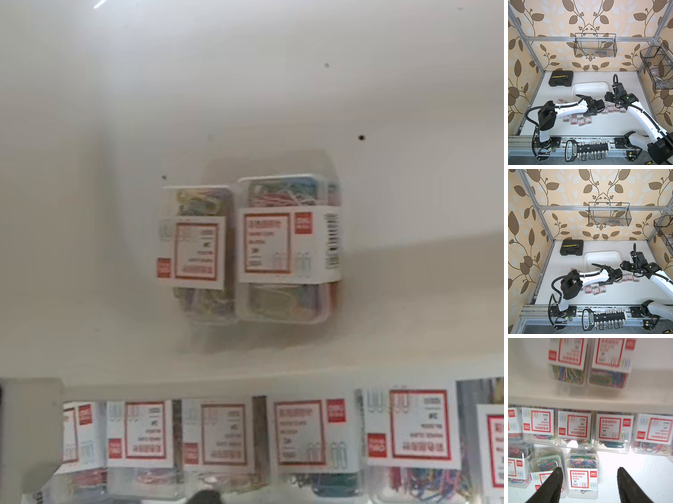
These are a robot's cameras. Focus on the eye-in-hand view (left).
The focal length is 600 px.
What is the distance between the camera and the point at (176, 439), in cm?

Roughly 35.1 centimeters.

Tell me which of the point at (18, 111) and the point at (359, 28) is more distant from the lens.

The point at (18, 111).

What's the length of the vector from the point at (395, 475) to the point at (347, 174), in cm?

Roughly 13.7 centimeters.

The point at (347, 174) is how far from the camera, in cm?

Roughly 30.9 centimeters.

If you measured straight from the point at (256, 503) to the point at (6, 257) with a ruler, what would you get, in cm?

Roughly 20.6 centimeters.

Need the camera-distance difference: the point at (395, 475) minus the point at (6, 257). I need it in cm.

Roughly -14.7 centimeters.

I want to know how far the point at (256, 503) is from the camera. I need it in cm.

Roughly 33.2 centimeters.

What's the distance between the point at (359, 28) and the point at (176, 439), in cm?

Roughly 22.3 centimeters.

